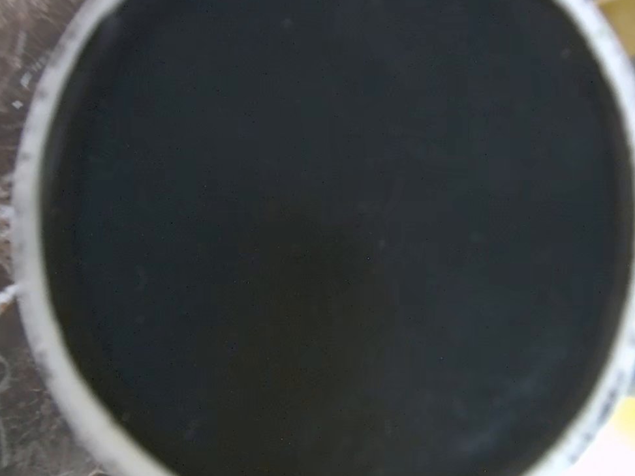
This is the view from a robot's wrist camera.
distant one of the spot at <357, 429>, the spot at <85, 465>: The spot at <85, 465>.
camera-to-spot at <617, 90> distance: 5.2 cm.
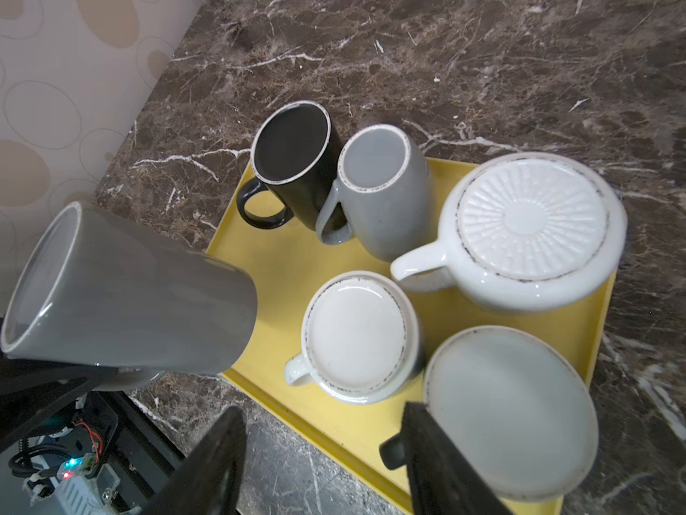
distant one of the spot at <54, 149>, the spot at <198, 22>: The spot at <198, 22>.
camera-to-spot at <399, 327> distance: 18.2 cm.
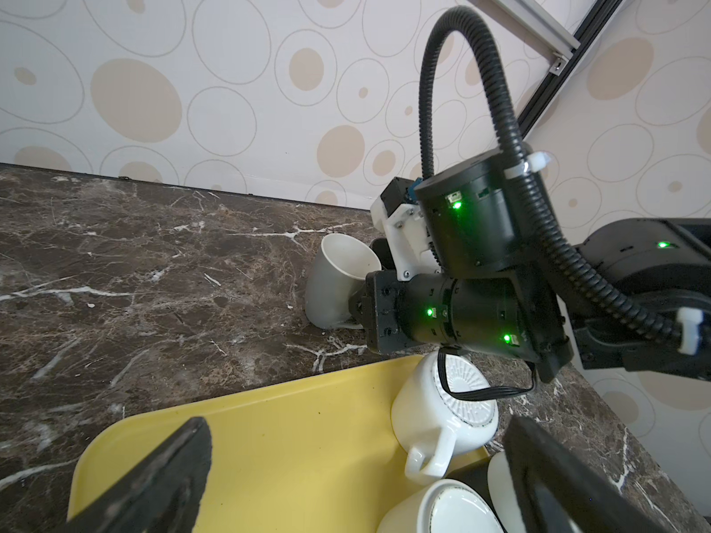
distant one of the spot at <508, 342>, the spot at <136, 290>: The spot at <136, 290>.
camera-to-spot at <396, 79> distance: 55.3 cm.
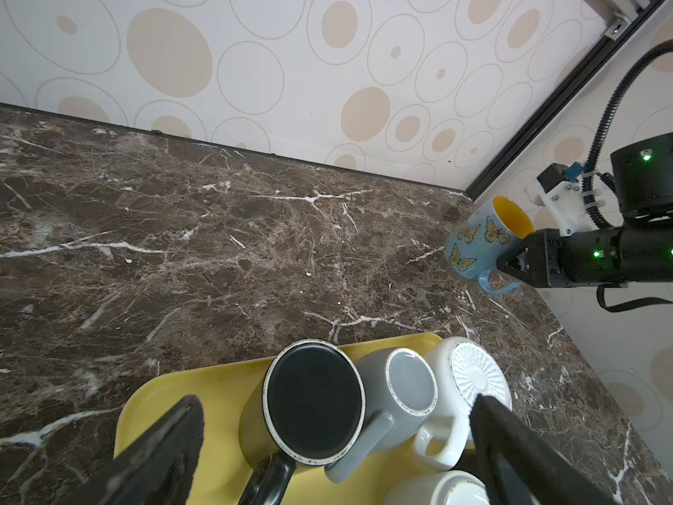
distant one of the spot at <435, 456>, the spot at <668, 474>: The spot at <668, 474>.
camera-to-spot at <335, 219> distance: 49.0 cm.
